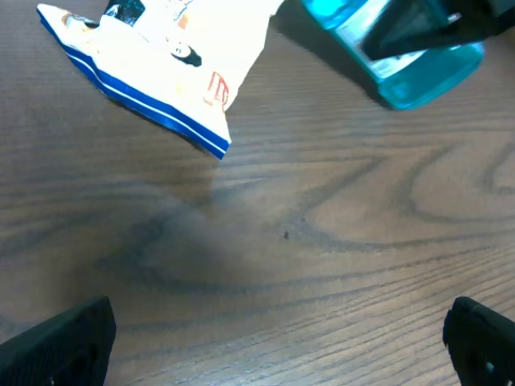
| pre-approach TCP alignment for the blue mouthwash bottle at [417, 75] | Right: 4.4 inches, then up: 1.4 inches. |
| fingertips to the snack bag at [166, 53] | 6.2 inches. |
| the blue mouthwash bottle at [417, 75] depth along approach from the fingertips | 8.6 inches. |
